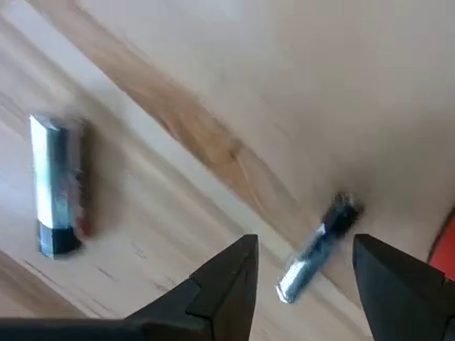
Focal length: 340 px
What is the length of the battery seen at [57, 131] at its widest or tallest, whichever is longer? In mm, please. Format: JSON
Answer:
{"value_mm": 54}
